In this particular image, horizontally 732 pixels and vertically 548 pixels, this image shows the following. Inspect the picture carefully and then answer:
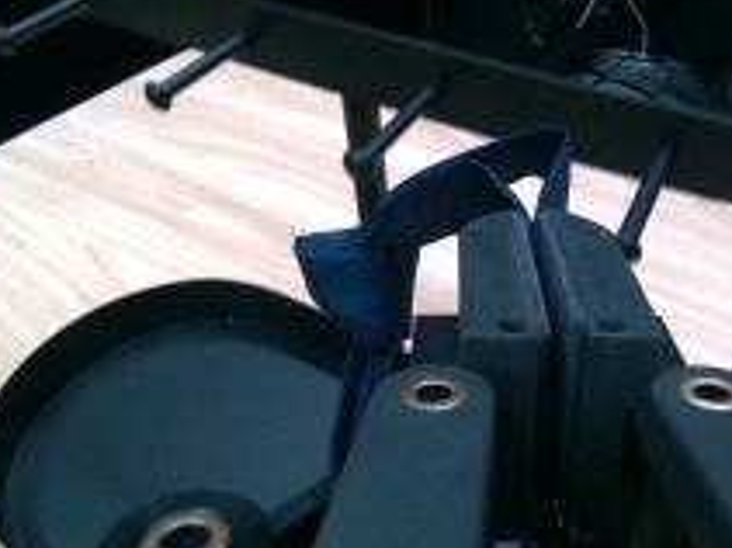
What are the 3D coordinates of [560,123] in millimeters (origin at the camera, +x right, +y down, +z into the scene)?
(51, -40, 192)

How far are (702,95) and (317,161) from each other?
1467mm

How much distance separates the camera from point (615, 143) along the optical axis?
0.187 meters

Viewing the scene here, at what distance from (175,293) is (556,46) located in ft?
4.938

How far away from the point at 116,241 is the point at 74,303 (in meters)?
0.054

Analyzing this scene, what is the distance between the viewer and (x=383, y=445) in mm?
66

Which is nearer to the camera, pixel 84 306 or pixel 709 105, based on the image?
pixel 84 306

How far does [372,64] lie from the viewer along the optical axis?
0.705 ft

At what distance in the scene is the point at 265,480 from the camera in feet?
1.089

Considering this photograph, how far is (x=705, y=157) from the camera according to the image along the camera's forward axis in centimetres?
17.6

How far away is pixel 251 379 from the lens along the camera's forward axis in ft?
1.228

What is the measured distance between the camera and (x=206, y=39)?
25.0 centimetres

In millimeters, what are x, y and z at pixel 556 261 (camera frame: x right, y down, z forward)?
(25, -2, 94)

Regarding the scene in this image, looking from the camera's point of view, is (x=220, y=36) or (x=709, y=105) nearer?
(x=220, y=36)

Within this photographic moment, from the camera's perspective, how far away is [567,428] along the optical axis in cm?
8.1

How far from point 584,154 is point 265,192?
1.066ft

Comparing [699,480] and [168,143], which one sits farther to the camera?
[168,143]

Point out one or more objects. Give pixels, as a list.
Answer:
- dark blue strap (428, 216)
